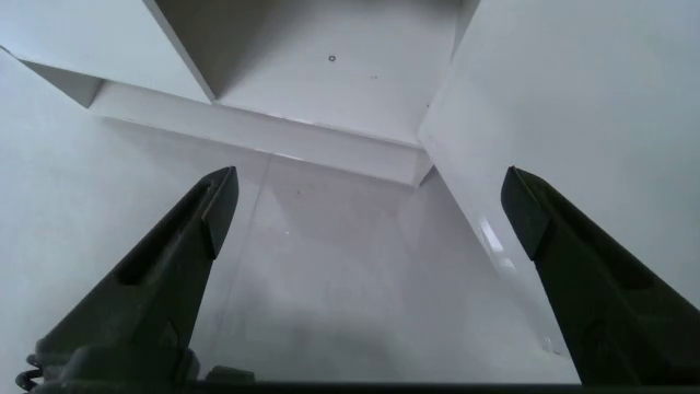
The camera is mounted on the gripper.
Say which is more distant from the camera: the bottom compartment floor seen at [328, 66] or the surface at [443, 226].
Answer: Probably the surface at [443, 226].
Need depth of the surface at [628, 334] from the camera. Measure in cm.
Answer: Somewhere near 7 centimetres.
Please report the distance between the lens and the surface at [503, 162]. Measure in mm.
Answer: That's 283 millimetres.
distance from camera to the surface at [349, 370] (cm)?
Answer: It's about 49 centimetres away.
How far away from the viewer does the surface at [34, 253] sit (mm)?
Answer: Approximately 532 millimetres.
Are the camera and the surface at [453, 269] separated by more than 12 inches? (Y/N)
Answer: Y.
